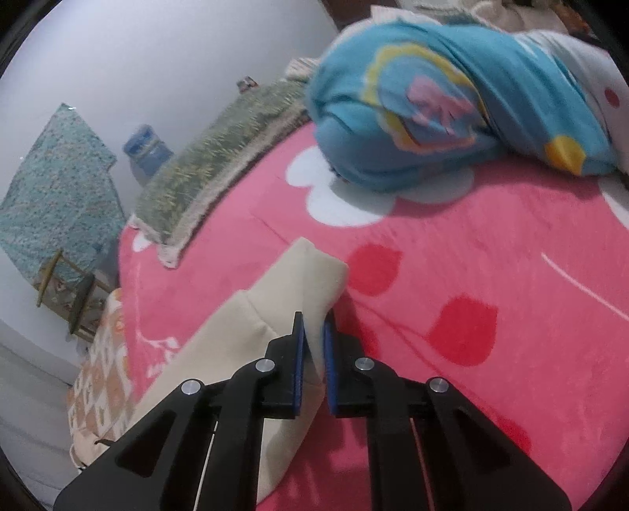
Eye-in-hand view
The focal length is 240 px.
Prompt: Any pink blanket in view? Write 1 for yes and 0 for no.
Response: 1

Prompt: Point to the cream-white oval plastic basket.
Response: I'd need a view that shows the cream-white oval plastic basket, and this one doesn't.

